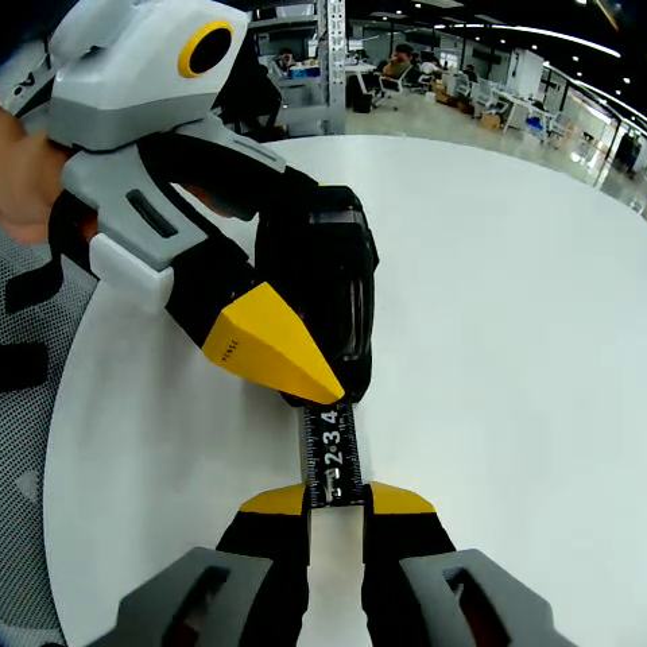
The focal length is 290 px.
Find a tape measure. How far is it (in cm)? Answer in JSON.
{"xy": [332, 468], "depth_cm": 11.5}
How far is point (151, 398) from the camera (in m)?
0.149
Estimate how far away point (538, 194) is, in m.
0.282
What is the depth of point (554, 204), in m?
0.273
